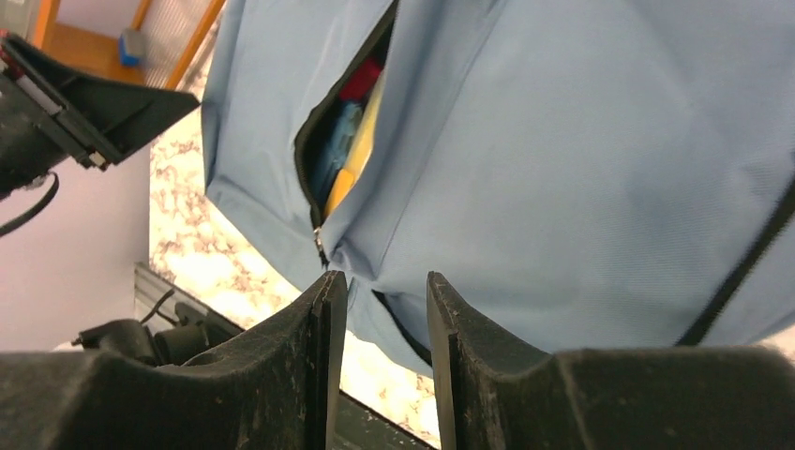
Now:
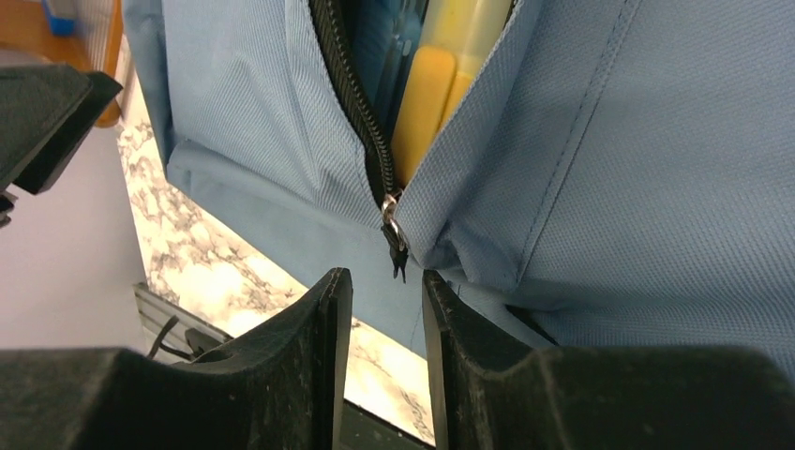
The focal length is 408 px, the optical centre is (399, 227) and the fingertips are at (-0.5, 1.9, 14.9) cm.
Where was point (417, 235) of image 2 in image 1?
[330, 248]
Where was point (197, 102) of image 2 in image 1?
[236, 161]
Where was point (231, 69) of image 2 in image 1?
[259, 154]
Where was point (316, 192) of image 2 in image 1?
[289, 220]
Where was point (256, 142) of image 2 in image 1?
[264, 189]
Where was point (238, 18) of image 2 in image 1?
[267, 132]
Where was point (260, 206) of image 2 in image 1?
[259, 220]
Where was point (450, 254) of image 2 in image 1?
[342, 257]
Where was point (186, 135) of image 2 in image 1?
[224, 174]
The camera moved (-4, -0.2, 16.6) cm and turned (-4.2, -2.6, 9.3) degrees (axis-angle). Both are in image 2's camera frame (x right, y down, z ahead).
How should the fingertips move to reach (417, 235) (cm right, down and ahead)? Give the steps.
Same point in image 1: (330, 248)
Lens distortion: small
Without the rotation = (330, 248) rotated by (4.2, 2.6, -9.3) degrees = (351, 227)
Disparity in x = 351 - 417 = -66 px
Pixels from centre = 351 - 399 = -48 px
Depth = (focal length * move right - pixels from centre * move ahead) / disparity = (408 * (-4) - (-48) * 16.6) / (-66) = (-1632 - (-796.8)) / (-66) = -835.2 / (-66) = 12.7 cm
Right of the camera = (x - centre x) * depth / focal length = (417 - 399) * 12.7 / 408 = 0.6 cm
Down from the camera = (y - centre y) * depth / focal length = (235 - 227) * 12.7 / 408 = 0.2 cm
Offset = (right, down, depth) - fingertips = (0.6, 0.2, 12.7) - (-0.5, 1.9, 14.9) = (1.1, -1.7, -2.2) cm
Between the fingers? no
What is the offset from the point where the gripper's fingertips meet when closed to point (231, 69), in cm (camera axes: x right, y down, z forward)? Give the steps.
Same point in image 1: (259, 154)
Lens distortion: small
Without the rotation = (259, 154) rotated by (4.2, 2.6, -9.3) degrees = (265, 146)
Disparity in y = 146 - 69 = 77 px
Pixels from centre = 146 - 227 = -81 px
Depth = (focal length * move down - pixels from centre * move ahead) / disparity = (408 * (-0.2) - (-81) * 16.6) / 77 = (-81.6 - (-1344.6)) / 77 = 1263 / 77 = 16.4 cm
Right of the camera: about -6.9 cm
Down from the camera: about -6.4 cm
Offset = (right, down, depth) - fingertips = (-6.9, -6.4, 16.4) - (-0.5, 1.9, 14.9) = (-6.4, -8.3, 1.5) cm
Between the fingers? no
